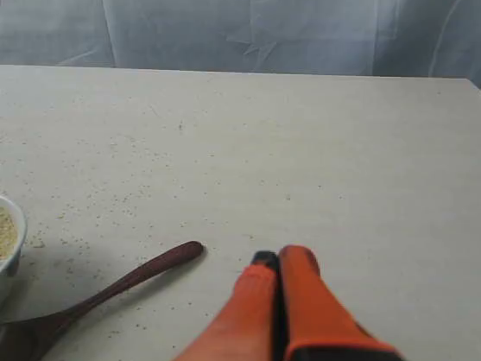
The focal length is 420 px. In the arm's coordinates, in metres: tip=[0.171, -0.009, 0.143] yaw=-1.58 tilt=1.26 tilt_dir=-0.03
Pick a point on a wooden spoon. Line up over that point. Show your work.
Wooden spoon: pixel (129, 280)
Spot straight below the gripper: below the image
Gap right in the image: about -0.091 m
Gap up in the image: about 0.123 m
Image right, in the arm's axes = (cos(yaw), sin(yaw)) = (cos(-1.58), sin(-1.58)) = (-0.009, -1.000)
Image up, in the arm's axes = (-sin(yaw), cos(yaw)) = (1.000, -0.009)
Move = gap right * image right + gap up * image up = -0.091 * (-0.009, -1.000) + 0.123 * (1.000, -0.009) = (0.124, 0.090) m
Target = tip + move = (0.171, -0.009) + (0.124, 0.090) = (0.295, 0.081) m
Length of the move = sqrt(0.124^2 + 0.090^2) = 0.153 m
Lined up already (within 0.02 m)? 0.153 >= 0.02, so no
